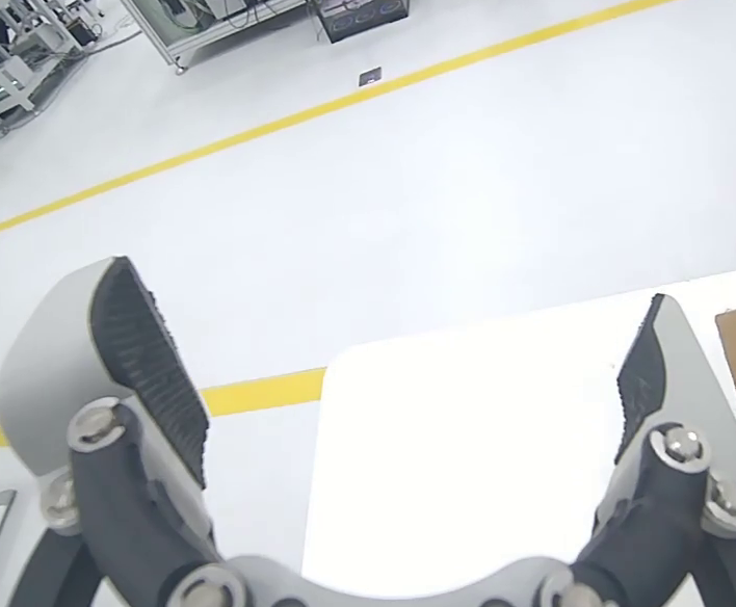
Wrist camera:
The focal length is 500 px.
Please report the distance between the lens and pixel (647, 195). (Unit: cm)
137.2
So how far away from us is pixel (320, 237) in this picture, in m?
1.818
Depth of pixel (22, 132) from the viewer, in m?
3.965
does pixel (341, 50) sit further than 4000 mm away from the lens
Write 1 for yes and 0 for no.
0
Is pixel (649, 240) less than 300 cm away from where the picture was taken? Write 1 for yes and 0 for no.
1
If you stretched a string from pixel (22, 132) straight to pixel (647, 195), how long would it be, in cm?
456.4
